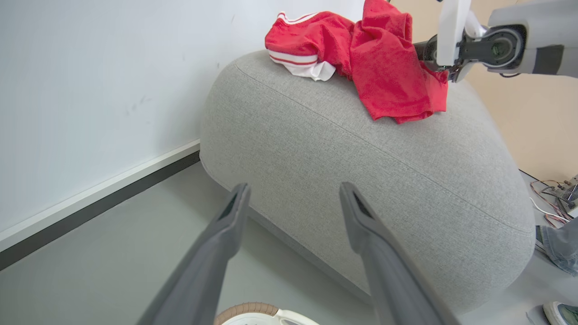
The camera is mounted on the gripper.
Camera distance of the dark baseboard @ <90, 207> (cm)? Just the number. 40.7
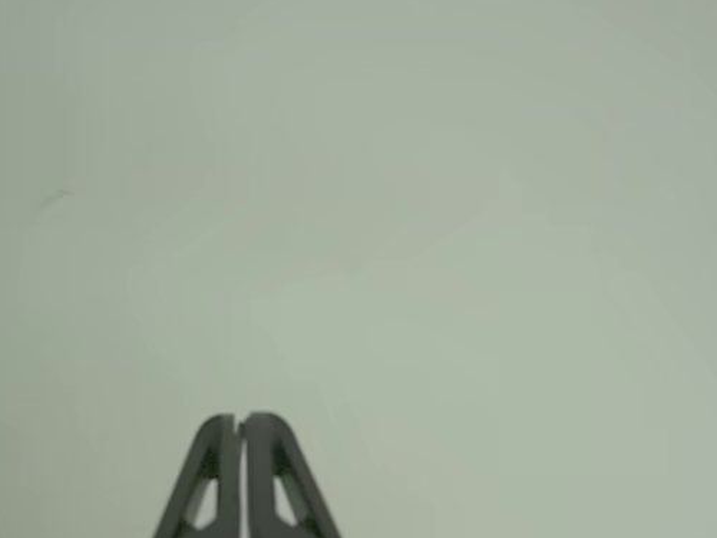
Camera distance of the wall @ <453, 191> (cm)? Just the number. 57.9
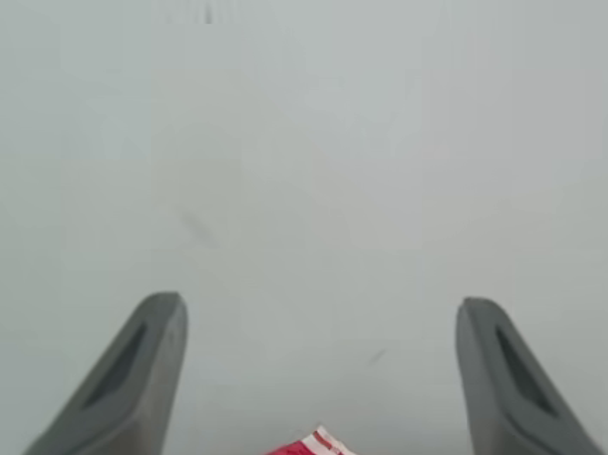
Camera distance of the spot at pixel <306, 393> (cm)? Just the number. 56.6
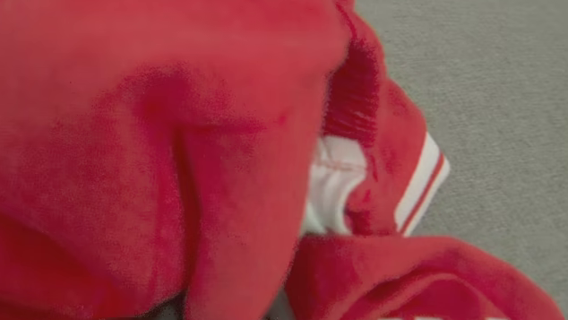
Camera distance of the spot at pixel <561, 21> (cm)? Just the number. 24.7
